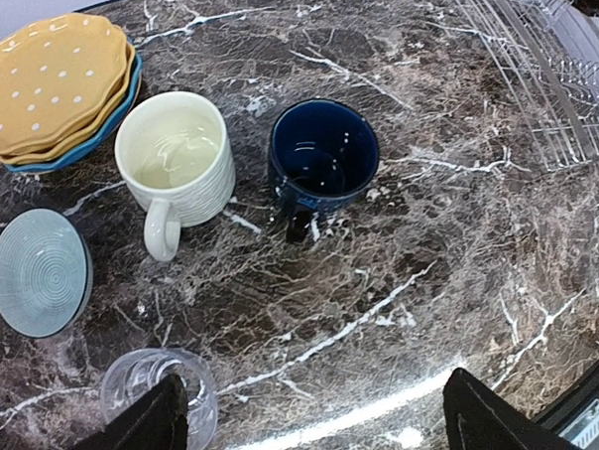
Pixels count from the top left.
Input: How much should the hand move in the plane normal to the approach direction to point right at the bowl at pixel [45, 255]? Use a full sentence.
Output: The sideways and vertical offset from the gripper's axis to the bowl at pixel [45, 255] is 24.9 centimeters to the left and 5.0 centimeters down.
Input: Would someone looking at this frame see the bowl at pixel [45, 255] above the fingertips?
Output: Yes.
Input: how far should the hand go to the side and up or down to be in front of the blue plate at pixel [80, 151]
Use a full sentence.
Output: In the wrist camera view, aligning the jaws with the blue plate at pixel [80, 151] takes a move of 21.7 centimeters to the left and 3.1 centimeters up.
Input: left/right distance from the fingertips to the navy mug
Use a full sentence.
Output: Taken left-right from the claw, the navy mug is located 0.9 centimeters to the right.
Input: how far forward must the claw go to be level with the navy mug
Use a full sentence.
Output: To be level with the navy mug, the gripper must still advance 26.4 centimeters.
